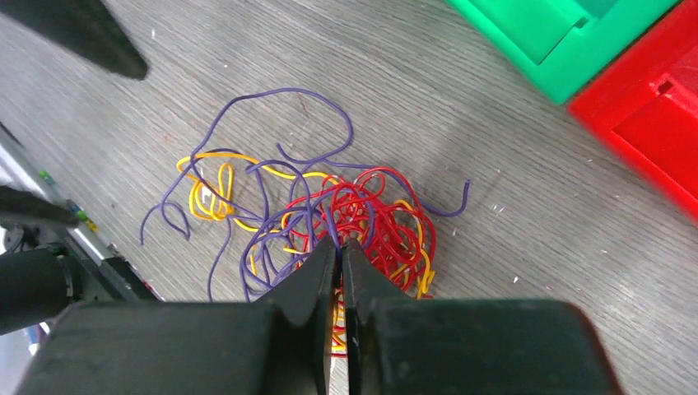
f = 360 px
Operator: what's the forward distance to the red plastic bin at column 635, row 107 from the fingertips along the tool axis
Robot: 0.7 cm
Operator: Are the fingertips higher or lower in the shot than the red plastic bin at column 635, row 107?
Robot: Lower
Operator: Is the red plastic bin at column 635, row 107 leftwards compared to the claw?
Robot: No
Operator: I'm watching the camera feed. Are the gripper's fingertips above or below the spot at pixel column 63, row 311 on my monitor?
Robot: Above
